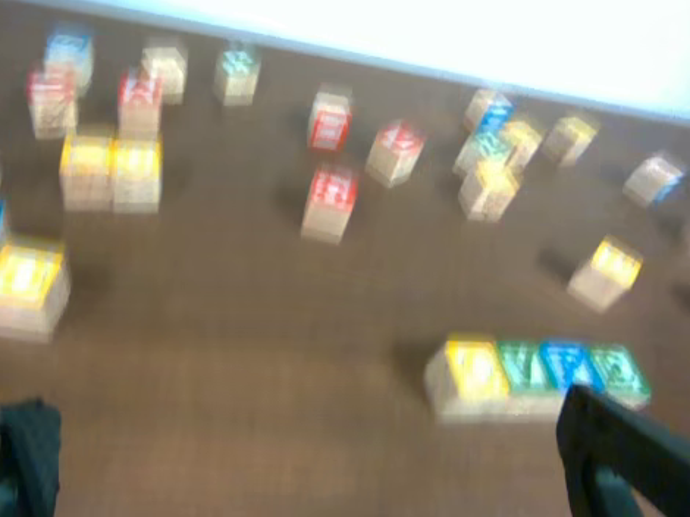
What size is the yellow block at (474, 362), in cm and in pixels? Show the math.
Real size ≈ 3.4 cm
Opposite edges: (465, 336), (487, 399)
Size in the image = sqrt((487 - 465)^2 + (399 - 336)^2) = 67 px
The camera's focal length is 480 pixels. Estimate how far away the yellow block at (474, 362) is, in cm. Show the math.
Depth = focal length * real size / size in the image = 480 * 3.4 / 67 = 24.4 cm
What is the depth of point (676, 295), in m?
0.388
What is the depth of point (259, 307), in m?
0.289
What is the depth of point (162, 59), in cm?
42.0
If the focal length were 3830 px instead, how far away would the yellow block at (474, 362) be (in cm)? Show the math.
Depth = focal length * real size / size in the image = 3830 * 3.4 / 67 = 194.4 cm
